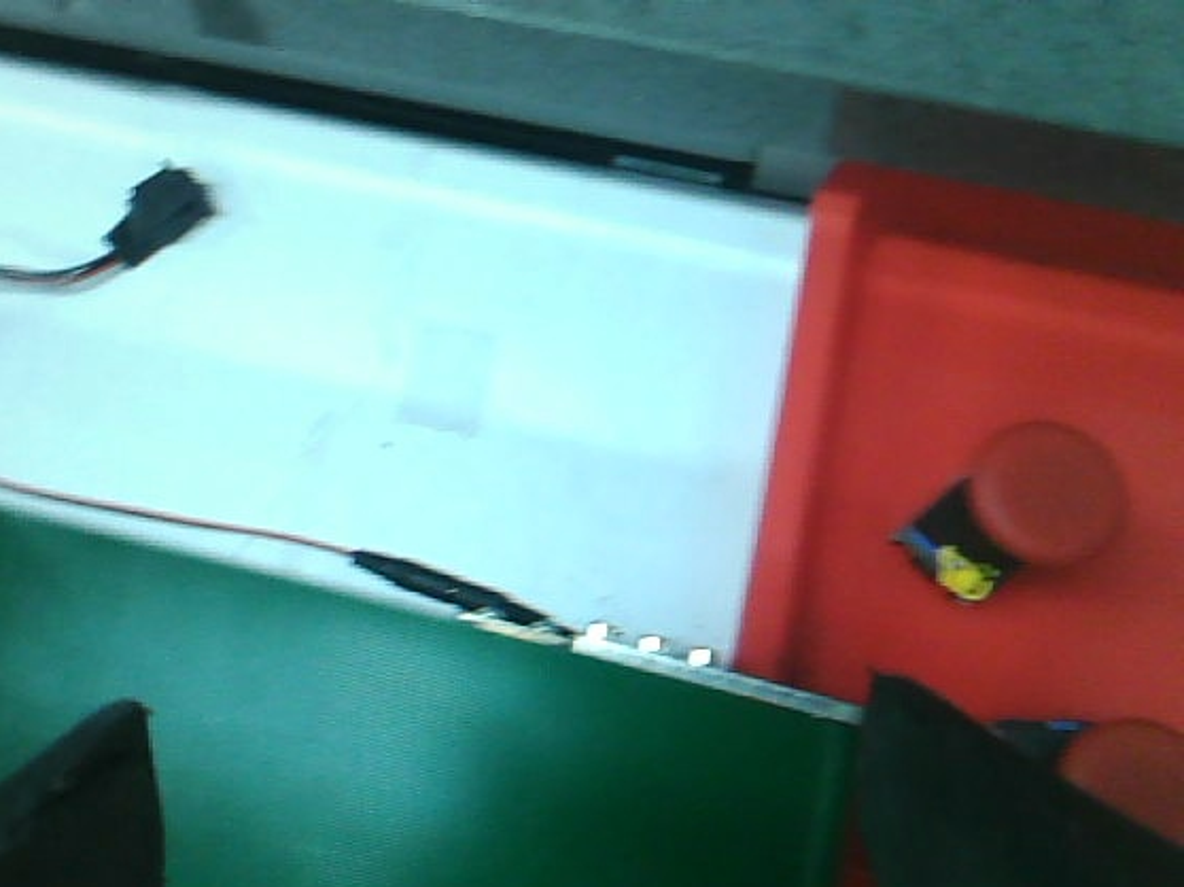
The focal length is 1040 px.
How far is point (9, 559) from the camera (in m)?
0.298
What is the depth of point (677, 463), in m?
0.354
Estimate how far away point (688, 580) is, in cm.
34.4
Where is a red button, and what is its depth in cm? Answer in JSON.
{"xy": [1045, 487], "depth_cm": 26.9}
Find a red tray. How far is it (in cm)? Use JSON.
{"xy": [964, 312], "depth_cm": 35.6}
